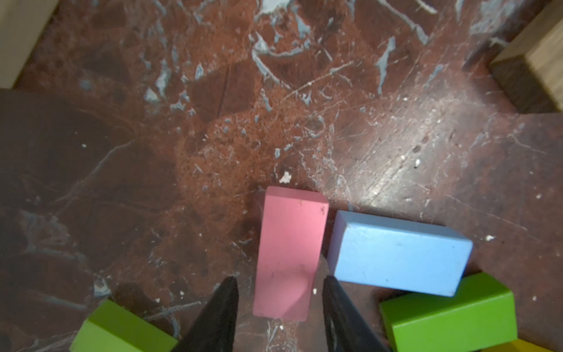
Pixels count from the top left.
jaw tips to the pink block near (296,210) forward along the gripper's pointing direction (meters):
0.009
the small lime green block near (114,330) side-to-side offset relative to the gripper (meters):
0.090 to the left
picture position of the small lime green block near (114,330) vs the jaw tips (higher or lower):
lower
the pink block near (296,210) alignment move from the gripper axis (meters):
0.007 to the right; 0.035 up
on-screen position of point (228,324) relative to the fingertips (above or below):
below
